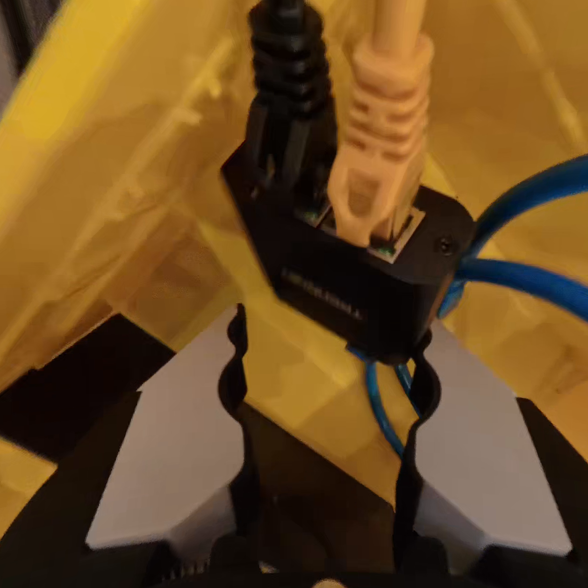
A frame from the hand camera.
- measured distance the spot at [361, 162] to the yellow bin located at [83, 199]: 1.8 in
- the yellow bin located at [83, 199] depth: 2.6 in
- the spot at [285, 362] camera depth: 7.0 in
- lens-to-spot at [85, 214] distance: 2.8 in
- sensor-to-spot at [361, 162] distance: 2.5 in
